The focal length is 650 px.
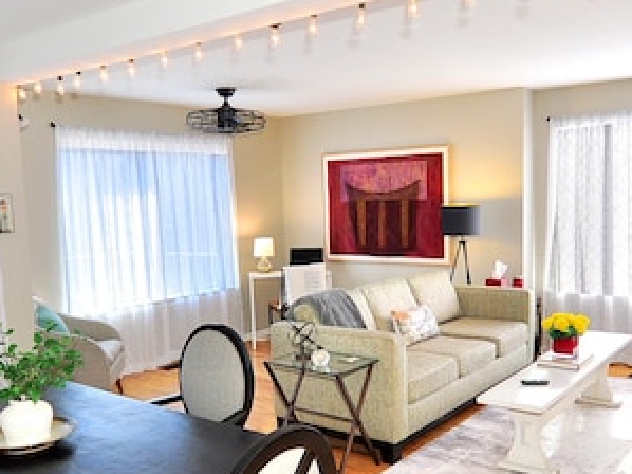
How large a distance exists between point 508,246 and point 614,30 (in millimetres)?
2555

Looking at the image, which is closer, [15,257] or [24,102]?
[15,257]

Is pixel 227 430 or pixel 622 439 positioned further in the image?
pixel 622 439

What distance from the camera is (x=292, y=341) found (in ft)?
13.3

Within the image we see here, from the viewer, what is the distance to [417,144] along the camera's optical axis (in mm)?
6558

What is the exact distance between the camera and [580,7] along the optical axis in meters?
3.42

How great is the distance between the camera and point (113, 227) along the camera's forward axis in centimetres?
590

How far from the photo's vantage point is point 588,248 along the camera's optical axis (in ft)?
19.3

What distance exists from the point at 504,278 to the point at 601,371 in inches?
66.5

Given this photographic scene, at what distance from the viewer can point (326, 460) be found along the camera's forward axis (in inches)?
63.9

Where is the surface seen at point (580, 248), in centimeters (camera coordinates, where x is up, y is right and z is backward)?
(-12, 243, -593)

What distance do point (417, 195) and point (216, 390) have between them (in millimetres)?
4111

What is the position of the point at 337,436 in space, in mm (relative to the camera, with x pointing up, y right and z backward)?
(-1293, 139, -4121)

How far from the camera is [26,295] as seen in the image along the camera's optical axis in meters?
4.27

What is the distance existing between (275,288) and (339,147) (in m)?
1.73

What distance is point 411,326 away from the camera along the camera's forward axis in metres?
4.76

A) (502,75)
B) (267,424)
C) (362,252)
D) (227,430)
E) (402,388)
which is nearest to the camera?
(227,430)

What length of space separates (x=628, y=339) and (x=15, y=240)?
4.29 meters

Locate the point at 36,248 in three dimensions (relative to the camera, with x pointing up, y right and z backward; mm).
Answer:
(-111, -2256, -5392)

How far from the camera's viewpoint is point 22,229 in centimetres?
425

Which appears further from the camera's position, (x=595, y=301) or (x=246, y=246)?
(x=246, y=246)

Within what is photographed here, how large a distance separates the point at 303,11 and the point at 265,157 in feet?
15.5

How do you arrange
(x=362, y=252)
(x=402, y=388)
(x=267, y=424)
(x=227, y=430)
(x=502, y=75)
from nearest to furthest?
(x=227, y=430) < (x=402, y=388) < (x=267, y=424) < (x=502, y=75) < (x=362, y=252)
